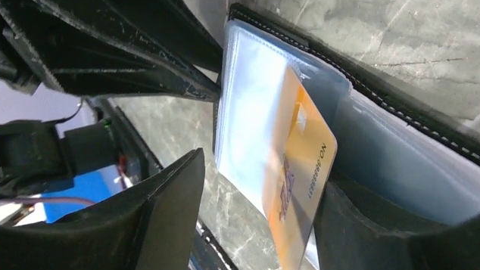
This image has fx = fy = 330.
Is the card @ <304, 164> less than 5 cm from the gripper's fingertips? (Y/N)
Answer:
Y
